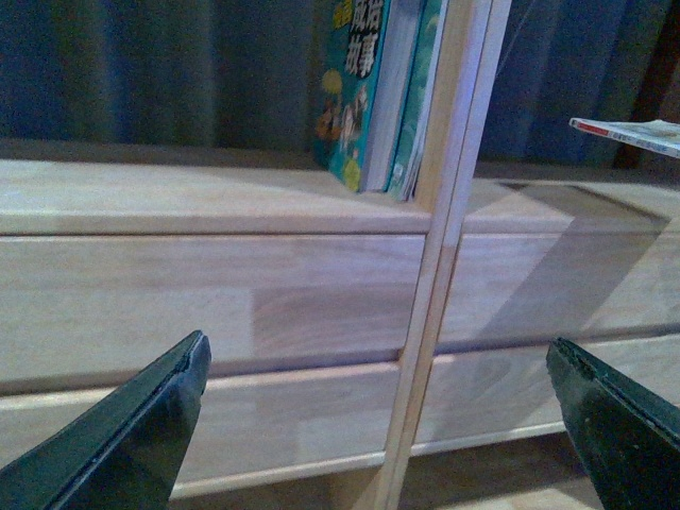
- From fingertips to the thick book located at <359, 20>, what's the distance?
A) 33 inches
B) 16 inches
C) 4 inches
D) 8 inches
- B
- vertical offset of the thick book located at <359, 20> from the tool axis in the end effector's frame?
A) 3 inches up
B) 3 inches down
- A
